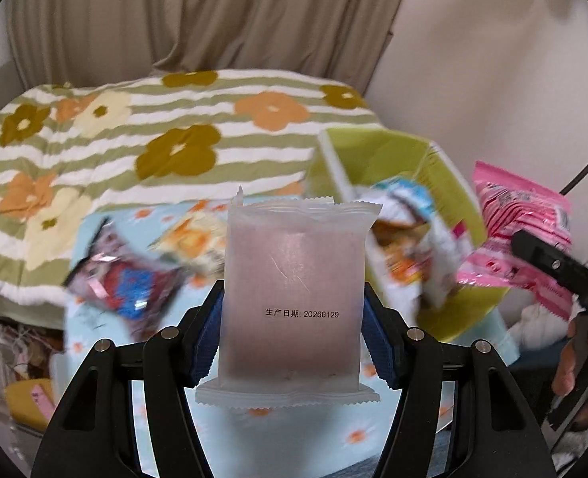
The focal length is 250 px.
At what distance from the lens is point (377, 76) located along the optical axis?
3.712ft

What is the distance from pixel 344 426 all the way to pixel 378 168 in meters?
0.412

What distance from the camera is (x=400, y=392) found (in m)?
0.271

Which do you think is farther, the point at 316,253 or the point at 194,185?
the point at 194,185

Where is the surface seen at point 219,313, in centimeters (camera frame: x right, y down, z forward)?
(-3.1, 3.1, 9.6)

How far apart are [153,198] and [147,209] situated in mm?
224

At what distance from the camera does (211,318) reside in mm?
88

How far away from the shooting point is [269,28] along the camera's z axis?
894mm

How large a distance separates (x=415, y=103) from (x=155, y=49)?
4.459ft

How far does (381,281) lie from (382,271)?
0.010 m

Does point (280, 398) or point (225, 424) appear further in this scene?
point (225, 424)

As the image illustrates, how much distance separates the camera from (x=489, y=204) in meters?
0.149

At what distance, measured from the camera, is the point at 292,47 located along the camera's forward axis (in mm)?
1024

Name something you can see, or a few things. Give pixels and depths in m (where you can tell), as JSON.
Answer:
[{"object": "pink bag", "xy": [523, 208]}, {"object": "table", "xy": [353, 450]}, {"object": "frosted pack", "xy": [294, 298], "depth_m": 0.103}, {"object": "box", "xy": [449, 187], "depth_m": 0.362}]

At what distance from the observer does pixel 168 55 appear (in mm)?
835

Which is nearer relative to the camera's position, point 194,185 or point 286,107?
point 194,185

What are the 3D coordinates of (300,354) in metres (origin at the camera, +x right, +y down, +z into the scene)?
(0.003, 0.050, 0.099)

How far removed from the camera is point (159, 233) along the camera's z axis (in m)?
0.323
